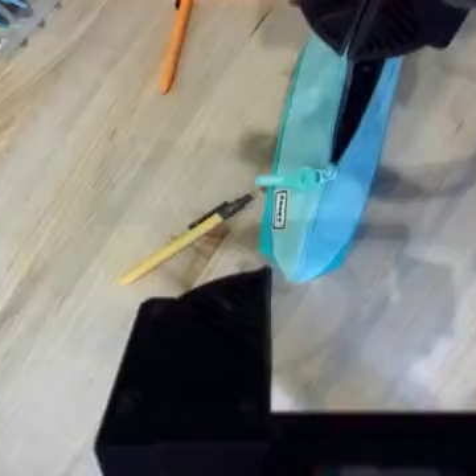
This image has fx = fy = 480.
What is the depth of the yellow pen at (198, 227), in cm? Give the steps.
True size ≈ 14.4 cm
Opposite edges: (119, 281), (249, 194)
Size in the image = √((249 - 119)² + (281 - 194)²) = 156 px
Depth = focal length × true size / size in the image = 480 × 14.4 / 156 = 44.3 cm
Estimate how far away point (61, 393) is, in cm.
44.8
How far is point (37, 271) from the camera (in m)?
0.456
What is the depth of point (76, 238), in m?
0.456
